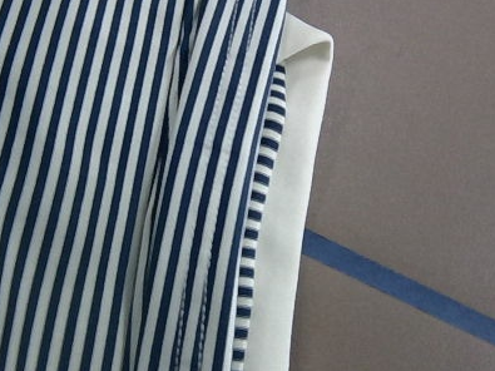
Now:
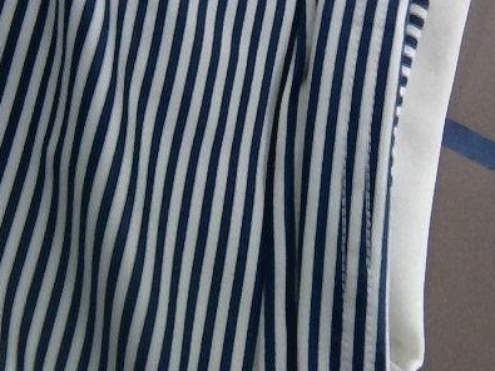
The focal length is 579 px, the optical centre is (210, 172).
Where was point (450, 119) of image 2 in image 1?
[309, 230]
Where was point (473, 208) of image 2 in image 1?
[333, 314]
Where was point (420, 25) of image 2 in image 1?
[275, 148]
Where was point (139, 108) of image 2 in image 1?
[4, 231]
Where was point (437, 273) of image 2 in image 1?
out of view
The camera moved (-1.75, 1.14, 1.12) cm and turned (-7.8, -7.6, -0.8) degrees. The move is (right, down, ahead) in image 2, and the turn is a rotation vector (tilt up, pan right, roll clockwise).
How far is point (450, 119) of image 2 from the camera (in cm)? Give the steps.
Match in image 1: (309, 230)
Lens distortion: small
Corrected for the turn = (309, 230) rotated by (7.8, 7.6, 0.8) degrees = (390, 153)
Disparity in x = 390 − 450 = -60 px
Pixels from centre = 390 − 210 = 180 px
Depth = (focal length × move right − pixels from centre × move ahead) ÷ disparity = (579 × (-1.75) − 180 × 1.12) ÷ (-60) = (-1013.25 − 201.6) ÷ (-60) = -1214.85 ÷ (-60) = 20.2 cm
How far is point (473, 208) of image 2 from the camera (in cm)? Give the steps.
Match in image 1: (333, 314)
Lens distortion: small
Corrected for the turn = (333, 314) rotated by (7.8, 7.6, 0.8) degrees = (411, 239)
Disparity in x = 411 − 473 = -62 px
Pixels from centre = 411 − 210 = 201 px
Depth = (focal length × move right − pixels from centre × move ahead) ÷ disparity = (579 × (-1.75) − 201 × 1.12) ÷ (-62) = (-1013.25 − 225.12) ÷ (-62) = -1238.37 ÷ (-62) = 20.0 cm
